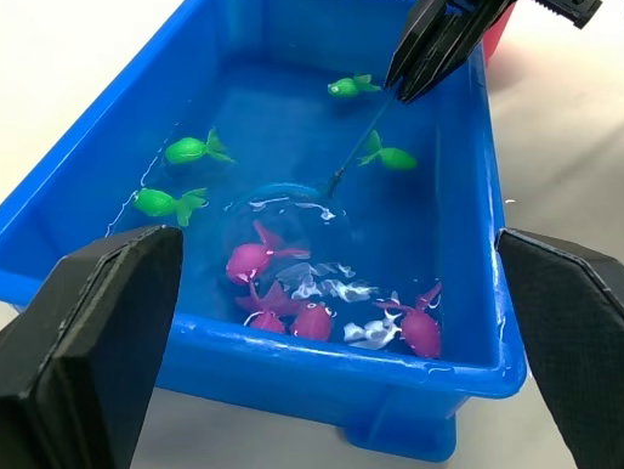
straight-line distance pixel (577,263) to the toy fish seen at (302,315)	0.156 meters.
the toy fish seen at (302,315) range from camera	0.218 meters.
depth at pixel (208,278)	0.233 meters.
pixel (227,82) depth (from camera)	0.343 meters.
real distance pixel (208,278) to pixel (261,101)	0.154 meters.
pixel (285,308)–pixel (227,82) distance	0.194 meters.
